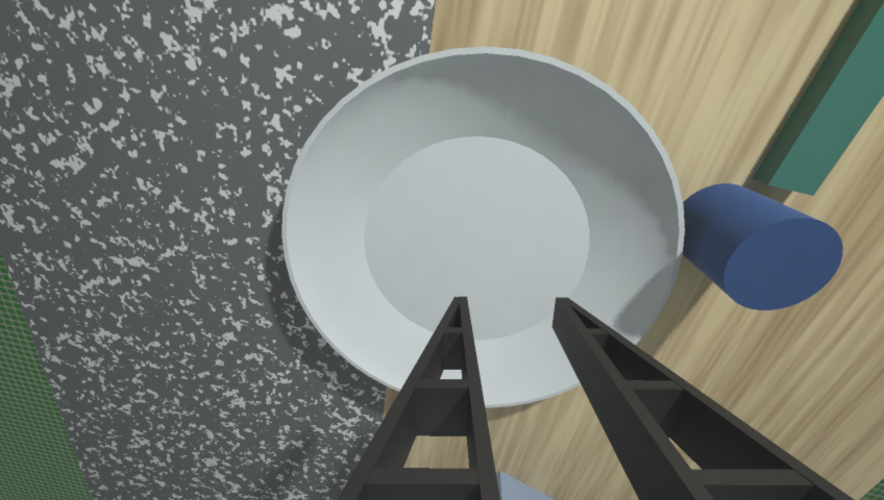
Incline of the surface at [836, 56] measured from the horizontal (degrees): 90
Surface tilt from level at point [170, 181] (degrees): 0
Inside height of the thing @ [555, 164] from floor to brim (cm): 2
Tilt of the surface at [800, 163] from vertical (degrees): 90
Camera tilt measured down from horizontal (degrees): 64
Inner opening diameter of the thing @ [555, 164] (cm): 19
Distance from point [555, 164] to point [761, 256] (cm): 9
